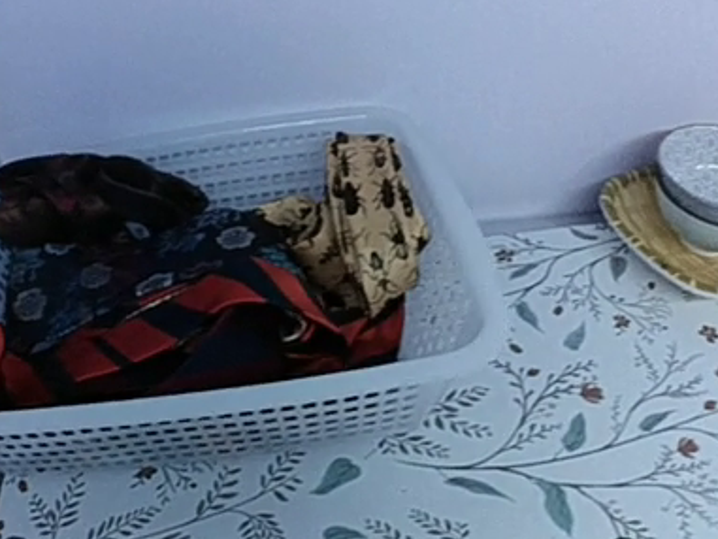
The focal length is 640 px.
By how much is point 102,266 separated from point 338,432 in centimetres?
20.2

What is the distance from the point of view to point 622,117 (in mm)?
508

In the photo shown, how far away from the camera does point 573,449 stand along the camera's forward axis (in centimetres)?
36.9

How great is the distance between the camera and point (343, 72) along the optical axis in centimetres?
46.3

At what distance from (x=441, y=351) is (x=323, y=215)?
12.8 cm

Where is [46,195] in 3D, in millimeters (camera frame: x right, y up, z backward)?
(-212, 50, -398)

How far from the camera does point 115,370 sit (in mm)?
341

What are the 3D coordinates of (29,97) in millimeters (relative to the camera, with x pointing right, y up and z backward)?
(-255, 134, -441)

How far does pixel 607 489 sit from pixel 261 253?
26.2cm

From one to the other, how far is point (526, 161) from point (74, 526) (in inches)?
17.30

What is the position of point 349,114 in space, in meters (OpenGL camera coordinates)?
(-0.007, 0.117, -0.476)

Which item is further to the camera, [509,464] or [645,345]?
[645,345]

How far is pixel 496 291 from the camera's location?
32.8cm

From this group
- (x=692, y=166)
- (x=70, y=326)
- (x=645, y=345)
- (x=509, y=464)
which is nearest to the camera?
(x=509, y=464)

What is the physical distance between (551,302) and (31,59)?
43.3cm

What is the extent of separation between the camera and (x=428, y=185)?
405mm

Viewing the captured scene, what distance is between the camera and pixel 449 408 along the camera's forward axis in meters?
0.400

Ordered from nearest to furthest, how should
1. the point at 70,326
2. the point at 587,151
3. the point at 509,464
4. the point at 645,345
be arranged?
the point at 509,464, the point at 70,326, the point at 645,345, the point at 587,151

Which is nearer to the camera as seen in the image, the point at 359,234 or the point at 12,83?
the point at 359,234

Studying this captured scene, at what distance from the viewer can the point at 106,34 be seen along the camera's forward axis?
41.9cm

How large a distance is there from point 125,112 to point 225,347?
23.9cm

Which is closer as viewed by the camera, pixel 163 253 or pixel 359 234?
pixel 359 234

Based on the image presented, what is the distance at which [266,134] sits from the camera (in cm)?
47.4
